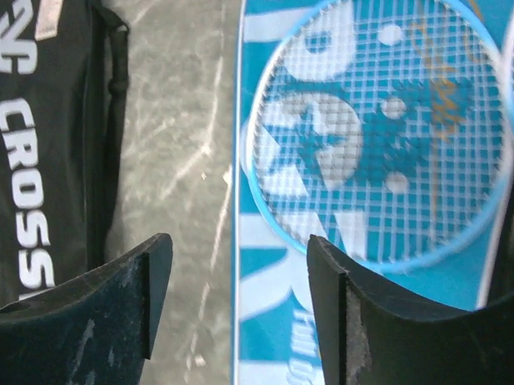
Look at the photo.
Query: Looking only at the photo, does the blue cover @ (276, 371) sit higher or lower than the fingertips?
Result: Lower.
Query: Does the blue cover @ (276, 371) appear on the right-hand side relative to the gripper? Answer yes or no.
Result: Yes.
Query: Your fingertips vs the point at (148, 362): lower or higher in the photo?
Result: Higher.
